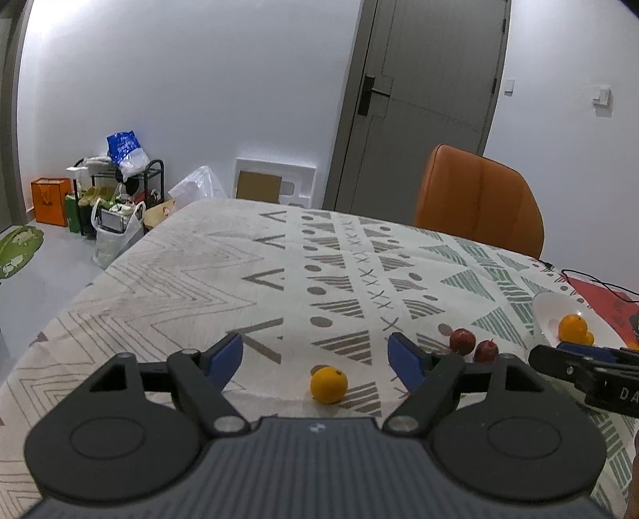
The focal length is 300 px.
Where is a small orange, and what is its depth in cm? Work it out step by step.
Pixel: (329, 385)
Edge pixels: (309, 385), (348, 385)
Apparent span = 348 - 309 = 39 px
Physical span ~ 2.5 cm
Depth = focal length * physical span / apparent span = 300 * 2.5 / 39 = 19.2 cm
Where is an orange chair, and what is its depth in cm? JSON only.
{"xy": [479, 200], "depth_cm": 74.3}
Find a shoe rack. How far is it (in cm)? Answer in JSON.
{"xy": [120, 187], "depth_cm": 144.8}
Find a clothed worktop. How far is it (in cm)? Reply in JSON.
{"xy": [199, 272], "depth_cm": 28.4}
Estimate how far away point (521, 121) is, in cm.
113.4
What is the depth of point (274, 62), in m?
1.304
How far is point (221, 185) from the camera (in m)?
1.646
